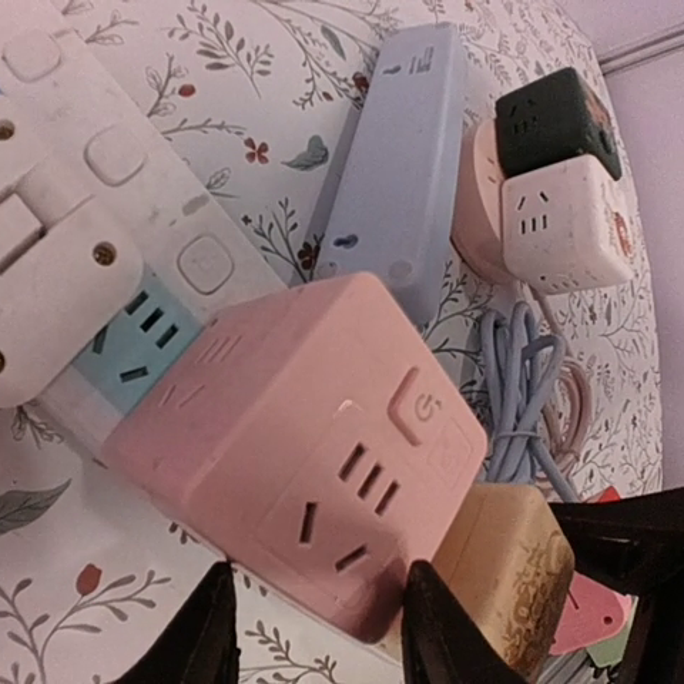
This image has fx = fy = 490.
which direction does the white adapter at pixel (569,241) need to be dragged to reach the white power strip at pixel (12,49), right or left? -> left
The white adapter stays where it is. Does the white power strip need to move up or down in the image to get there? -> down
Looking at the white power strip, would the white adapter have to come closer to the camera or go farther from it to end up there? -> closer
